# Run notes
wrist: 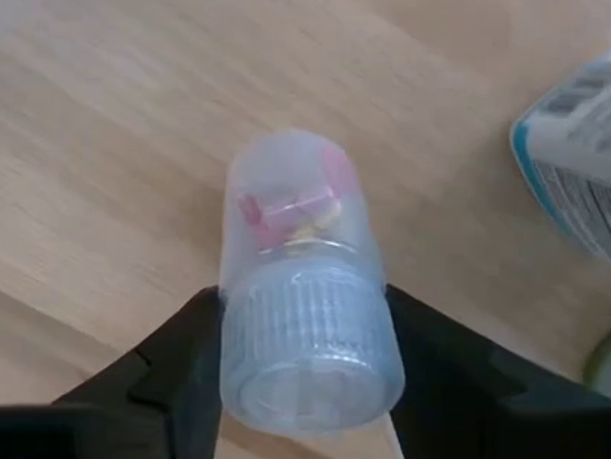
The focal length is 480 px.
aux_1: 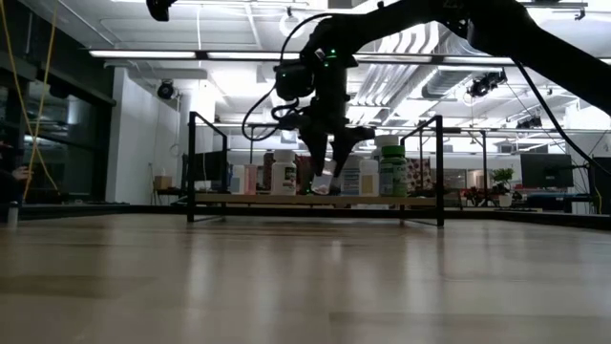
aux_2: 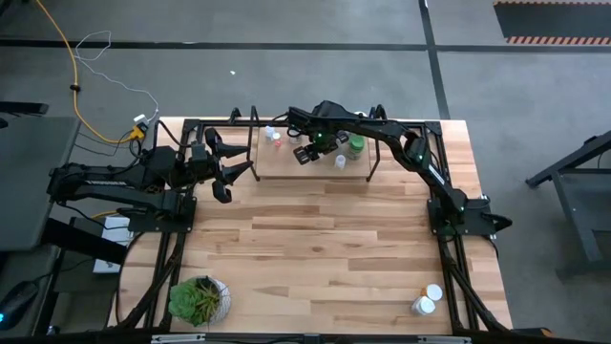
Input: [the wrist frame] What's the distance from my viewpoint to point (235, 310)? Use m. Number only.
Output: 0.089
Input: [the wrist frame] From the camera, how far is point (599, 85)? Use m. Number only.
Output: 0.119
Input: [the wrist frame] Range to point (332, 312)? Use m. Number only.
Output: 0.084
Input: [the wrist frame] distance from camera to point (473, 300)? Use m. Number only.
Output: 0.150
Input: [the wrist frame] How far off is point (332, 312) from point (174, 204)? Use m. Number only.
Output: 0.065
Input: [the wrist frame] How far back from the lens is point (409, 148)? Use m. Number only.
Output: 0.130
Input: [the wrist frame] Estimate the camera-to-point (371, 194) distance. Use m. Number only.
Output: 0.134
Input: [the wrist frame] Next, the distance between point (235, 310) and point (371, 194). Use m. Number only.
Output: 0.060
